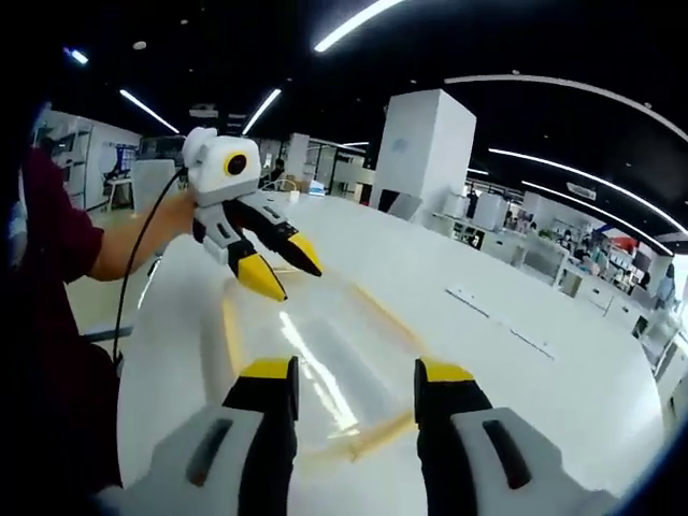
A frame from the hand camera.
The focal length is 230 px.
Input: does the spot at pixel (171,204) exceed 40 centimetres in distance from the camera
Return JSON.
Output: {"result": false}
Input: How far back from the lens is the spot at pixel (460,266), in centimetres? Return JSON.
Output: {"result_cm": 66.8}
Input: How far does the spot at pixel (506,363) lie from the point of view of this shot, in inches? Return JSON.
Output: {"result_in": 10.0}
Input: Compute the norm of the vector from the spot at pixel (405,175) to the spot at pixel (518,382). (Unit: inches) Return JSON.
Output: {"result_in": 122.7}
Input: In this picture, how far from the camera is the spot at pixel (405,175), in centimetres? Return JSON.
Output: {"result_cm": 297.5}
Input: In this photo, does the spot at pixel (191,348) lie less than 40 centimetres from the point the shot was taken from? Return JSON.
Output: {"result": true}
